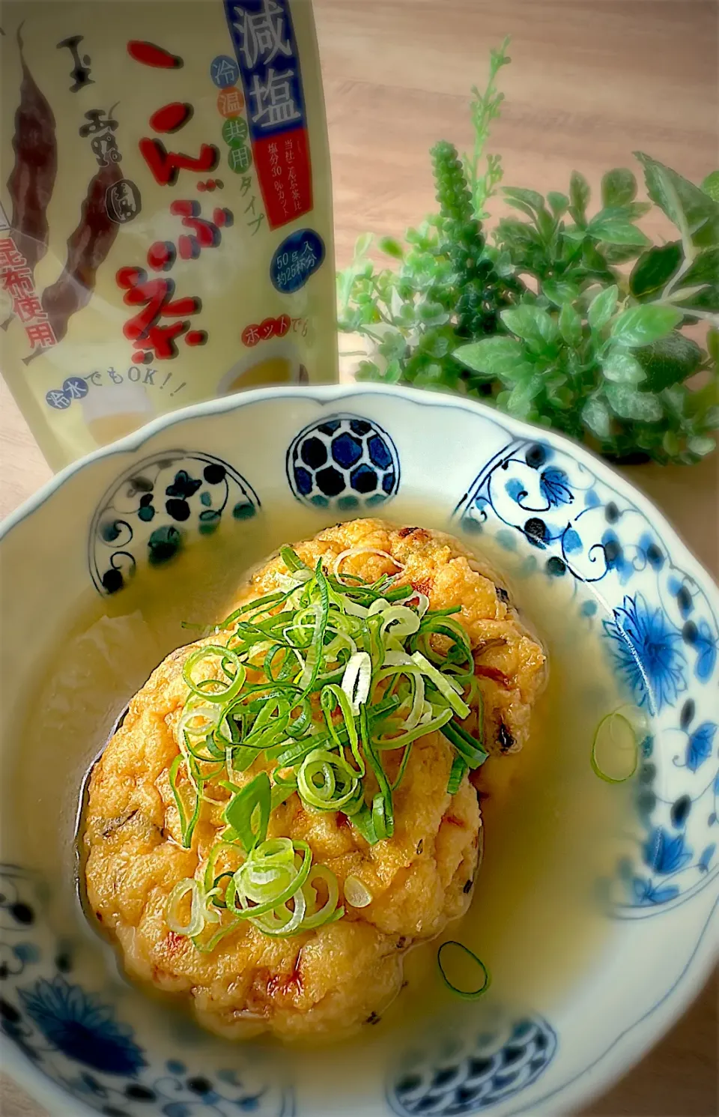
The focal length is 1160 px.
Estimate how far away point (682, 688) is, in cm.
33.9
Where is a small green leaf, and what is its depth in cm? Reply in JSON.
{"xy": [644, 324], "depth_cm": 35.5}
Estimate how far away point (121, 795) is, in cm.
31.5
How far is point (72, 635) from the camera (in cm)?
36.8
